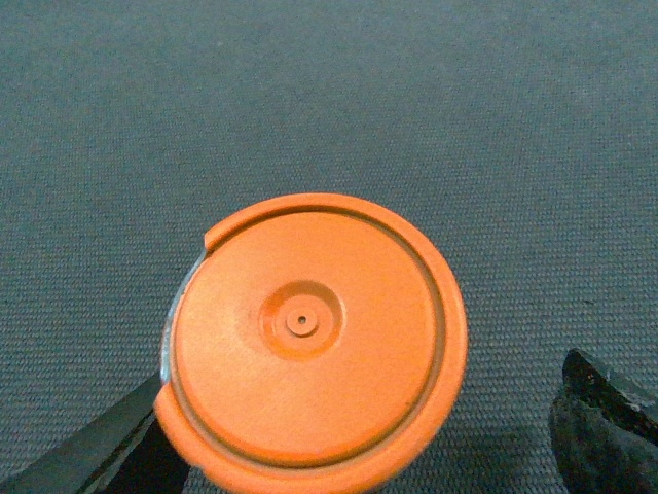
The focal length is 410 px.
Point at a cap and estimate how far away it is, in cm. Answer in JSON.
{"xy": [309, 341], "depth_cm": 6.8}
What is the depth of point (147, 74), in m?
0.243
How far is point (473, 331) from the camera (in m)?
0.136
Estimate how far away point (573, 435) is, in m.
0.088
